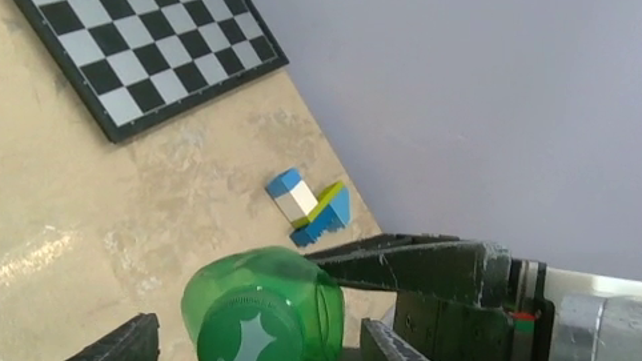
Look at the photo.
Compute the distance from the fingertips to the green cap. Report lengths in cm.
Answer: 0.7 centimeters
How far would my fingertips travel in a straight line to get to the green bottle? Report lengths in cm.
Answer: 0.6 centimeters
